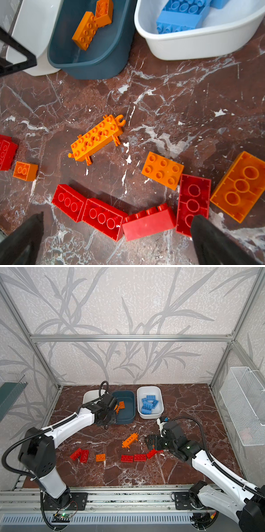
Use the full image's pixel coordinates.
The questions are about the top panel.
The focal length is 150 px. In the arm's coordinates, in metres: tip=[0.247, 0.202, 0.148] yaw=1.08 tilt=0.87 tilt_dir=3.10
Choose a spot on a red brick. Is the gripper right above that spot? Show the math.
Red brick: pixel (149, 224)
Spot straight below the gripper: (158, 200)
Error right in the image ≈ -0.006 m
Error up in the image ≈ -0.023 m
Image right, in the arm's axes = (cos(yaw), sin(yaw)) = (cos(1.08), sin(1.08)) = (0.471, 0.882)
Image up, in the arm's axes = (-sin(yaw), cos(yaw)) = (-0.882, 0.471)
Move = error right × image right + error up × image up = -0.006 × (0.471, 0.882) + (-0.023) × (-0.882, 0.471) = (0.017, -0.016) m
Target = tip + move = (0.247, 0.202) + (0.017, -0.016) = (0.264, 0.186) m
Length of the move = √(0.017² + (-0.016)²) = 0.023 m
Lined up (within 0.02 m)? 0.023 ≥ 0.02, so no
